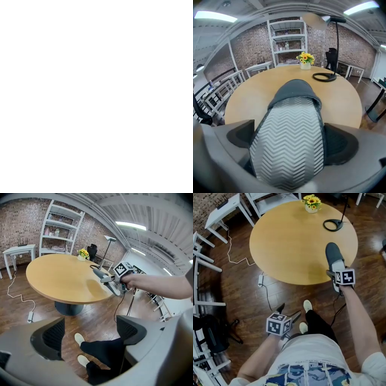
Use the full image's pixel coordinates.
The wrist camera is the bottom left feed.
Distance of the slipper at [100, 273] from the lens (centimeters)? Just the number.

42

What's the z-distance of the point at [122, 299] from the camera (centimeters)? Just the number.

203

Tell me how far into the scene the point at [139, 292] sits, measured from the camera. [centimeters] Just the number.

402

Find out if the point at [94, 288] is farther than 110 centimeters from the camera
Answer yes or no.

no

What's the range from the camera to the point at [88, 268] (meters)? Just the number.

0.70

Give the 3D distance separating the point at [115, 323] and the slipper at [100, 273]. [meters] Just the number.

1.23

